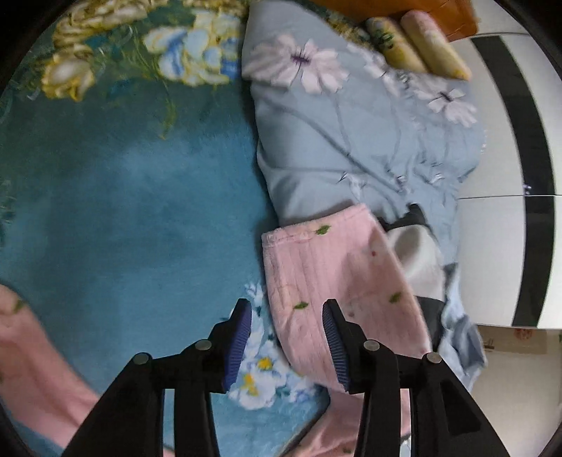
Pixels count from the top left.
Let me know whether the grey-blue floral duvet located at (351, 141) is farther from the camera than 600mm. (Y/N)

N

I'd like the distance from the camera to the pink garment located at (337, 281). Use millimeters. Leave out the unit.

222

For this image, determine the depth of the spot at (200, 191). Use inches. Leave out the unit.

7.8

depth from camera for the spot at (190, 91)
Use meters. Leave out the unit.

0.181

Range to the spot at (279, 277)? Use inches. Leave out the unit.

8.8

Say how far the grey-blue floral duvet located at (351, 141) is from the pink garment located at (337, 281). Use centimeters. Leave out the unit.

17.5

